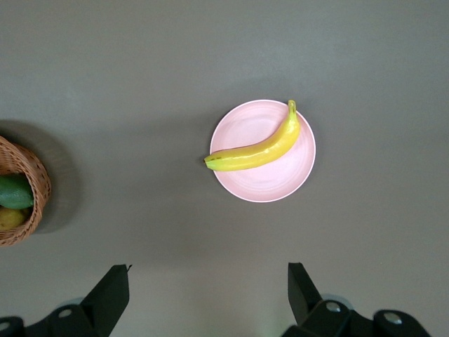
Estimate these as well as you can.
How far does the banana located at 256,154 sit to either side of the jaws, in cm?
6.8 centimeters right.
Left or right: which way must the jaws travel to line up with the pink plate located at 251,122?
Right.
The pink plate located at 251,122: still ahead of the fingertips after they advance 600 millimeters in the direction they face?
No.
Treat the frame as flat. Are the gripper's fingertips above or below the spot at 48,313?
Above.
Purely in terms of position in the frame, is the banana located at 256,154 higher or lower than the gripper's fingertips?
Higher.
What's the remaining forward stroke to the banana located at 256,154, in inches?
12.9 inches.
